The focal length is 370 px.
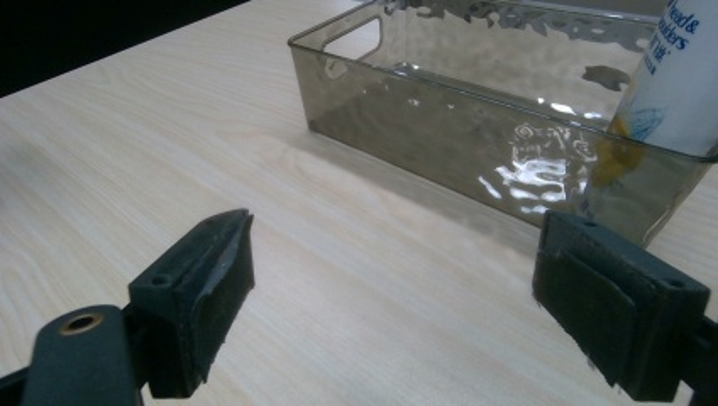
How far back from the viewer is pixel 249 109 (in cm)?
35.8

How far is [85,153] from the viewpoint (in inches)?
12.84

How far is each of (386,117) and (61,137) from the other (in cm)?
31.7

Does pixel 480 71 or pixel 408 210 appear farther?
pixel 480 71

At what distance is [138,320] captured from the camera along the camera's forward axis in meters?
0.064

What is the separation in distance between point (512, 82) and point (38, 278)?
39.1 cm

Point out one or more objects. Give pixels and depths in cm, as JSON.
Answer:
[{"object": "bottle", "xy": [678, 76], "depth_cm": 14.4}, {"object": "bin", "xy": [474, 127], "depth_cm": 21.0}]

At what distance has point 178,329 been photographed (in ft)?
0.209

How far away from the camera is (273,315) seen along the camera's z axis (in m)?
0.201

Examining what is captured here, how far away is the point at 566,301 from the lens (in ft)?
0.273

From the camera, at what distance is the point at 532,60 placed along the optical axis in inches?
12.38

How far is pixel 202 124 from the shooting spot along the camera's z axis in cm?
34.6

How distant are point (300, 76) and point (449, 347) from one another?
0.216 metres

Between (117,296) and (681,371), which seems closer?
(681,371)

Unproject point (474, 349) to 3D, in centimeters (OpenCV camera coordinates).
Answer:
(5.7, 7.2, 18.0)

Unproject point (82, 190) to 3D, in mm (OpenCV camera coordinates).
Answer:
(-219, -10, 290)

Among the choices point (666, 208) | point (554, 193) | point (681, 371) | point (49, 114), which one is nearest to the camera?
point (681, 371)

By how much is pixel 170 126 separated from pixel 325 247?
0.220m
